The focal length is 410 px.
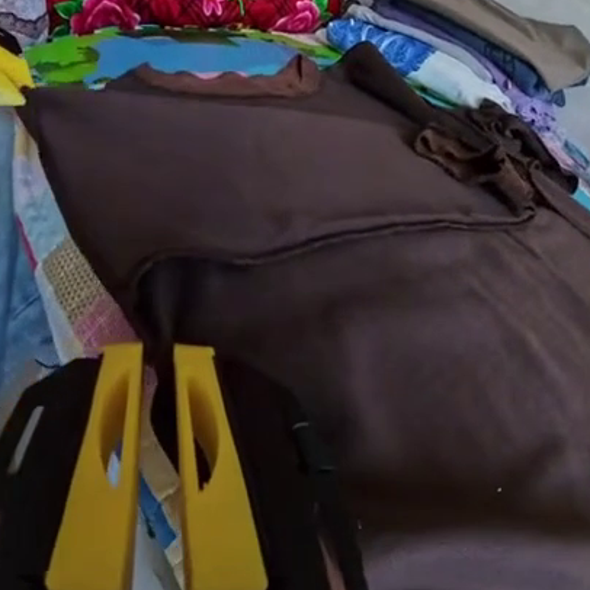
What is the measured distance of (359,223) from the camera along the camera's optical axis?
0.28m

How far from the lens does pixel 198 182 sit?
27.5 centimetres

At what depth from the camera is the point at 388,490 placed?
0.15 metres

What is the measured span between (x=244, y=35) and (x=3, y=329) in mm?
715

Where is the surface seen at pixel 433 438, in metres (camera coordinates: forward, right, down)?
(0.179, 0.065, 0.061)

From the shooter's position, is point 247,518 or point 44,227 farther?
point 44,227

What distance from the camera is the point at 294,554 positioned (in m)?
0.06

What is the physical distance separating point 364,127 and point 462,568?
41.4cm

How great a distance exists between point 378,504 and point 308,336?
0.09 m

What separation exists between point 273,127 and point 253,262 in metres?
0.20

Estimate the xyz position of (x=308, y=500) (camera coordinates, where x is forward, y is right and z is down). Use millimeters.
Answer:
(73, 4, 38)

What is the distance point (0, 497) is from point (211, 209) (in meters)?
0.22

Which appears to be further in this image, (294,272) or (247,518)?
(294,272)

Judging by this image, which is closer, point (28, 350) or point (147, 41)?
point (28, 350)

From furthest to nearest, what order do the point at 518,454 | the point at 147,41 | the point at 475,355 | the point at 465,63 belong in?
the point at 465,63 → the point at 147,41 → the point at 475,355 → the point at 518,454

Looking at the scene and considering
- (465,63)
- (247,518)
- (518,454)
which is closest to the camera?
(247,518)

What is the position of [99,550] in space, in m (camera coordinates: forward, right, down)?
(0.053, -0.030, 0.042)

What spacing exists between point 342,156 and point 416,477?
0.28 metres

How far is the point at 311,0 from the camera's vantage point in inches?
33.92

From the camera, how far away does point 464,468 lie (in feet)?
0.56

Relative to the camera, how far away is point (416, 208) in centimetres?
32.5

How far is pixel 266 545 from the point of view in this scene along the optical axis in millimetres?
63

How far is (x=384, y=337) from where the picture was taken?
0.21 m
